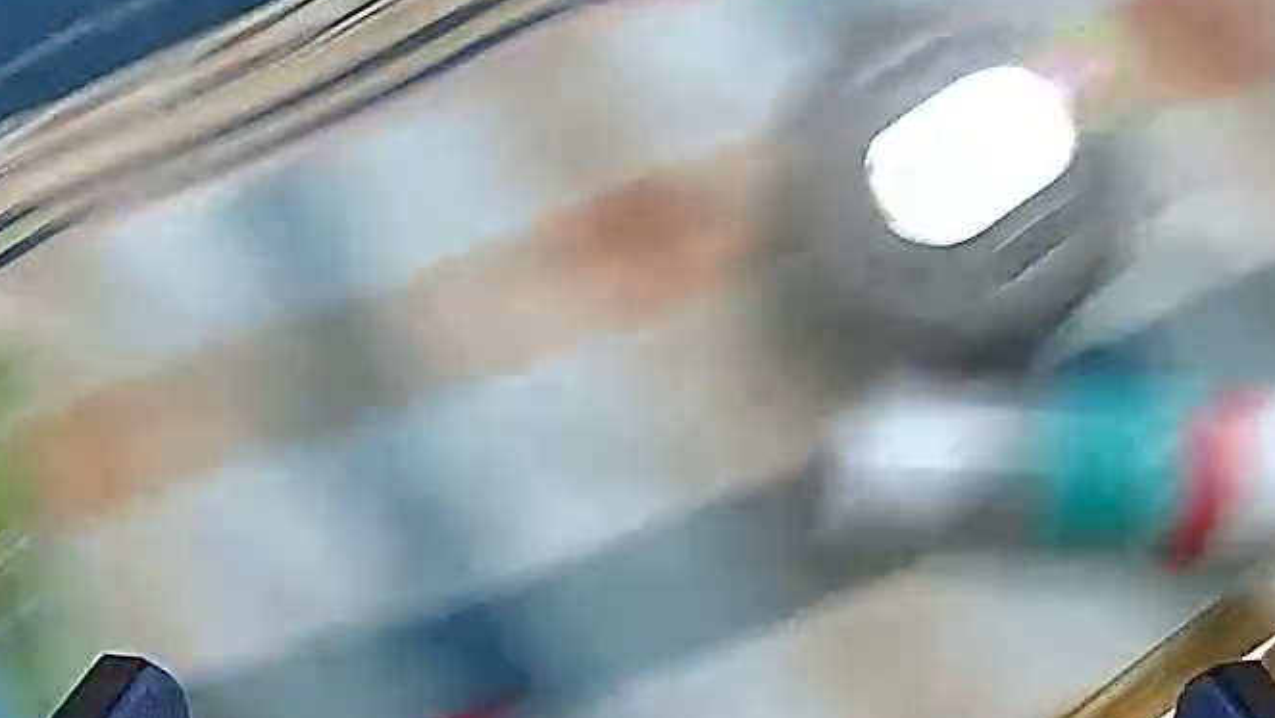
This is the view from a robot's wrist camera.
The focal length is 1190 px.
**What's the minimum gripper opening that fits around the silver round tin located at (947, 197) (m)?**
Roughly 0.072m

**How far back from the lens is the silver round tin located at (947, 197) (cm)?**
Roughly 22.5cm

